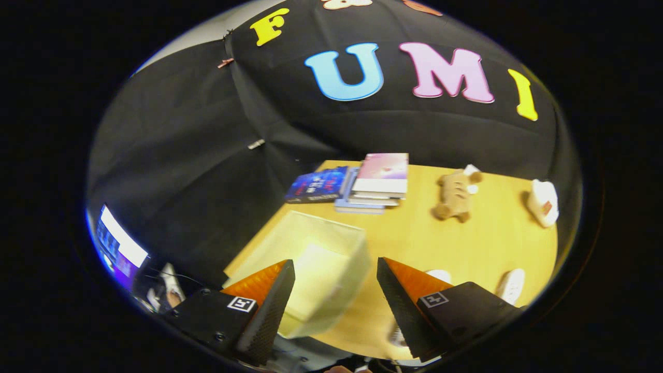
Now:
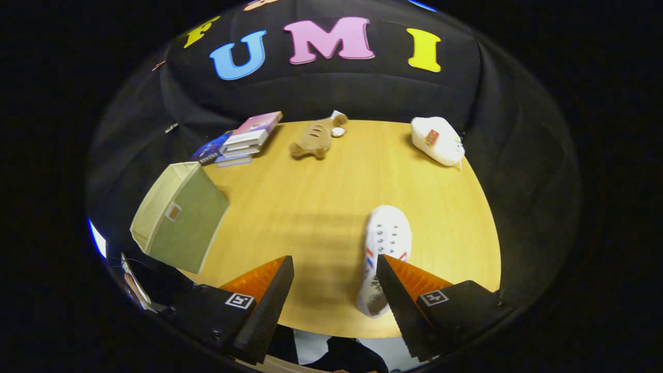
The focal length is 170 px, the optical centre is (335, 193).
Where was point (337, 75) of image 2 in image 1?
[461, 118]
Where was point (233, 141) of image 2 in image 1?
[367, 189]
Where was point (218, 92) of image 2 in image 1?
[318, 113]
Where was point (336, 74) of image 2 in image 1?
[460, 117]
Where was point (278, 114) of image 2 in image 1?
[406, 157]
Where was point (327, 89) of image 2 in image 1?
[451, 133]
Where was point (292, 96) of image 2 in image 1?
[414, 134]
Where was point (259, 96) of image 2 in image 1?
[375, 129]
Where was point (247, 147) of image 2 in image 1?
[386, 198]
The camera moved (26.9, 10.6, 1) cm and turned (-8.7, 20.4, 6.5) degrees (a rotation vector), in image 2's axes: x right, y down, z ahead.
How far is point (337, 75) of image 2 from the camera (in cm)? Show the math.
In image 1: (461, 118)
Lens distortion: too large to triangulate
Estimated depth ~ 55.7 cm
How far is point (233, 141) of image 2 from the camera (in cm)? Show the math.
In image 1: (367, 189)
Lens distortion: too large to triangulate
Estimated depth ~ 49.5 cm
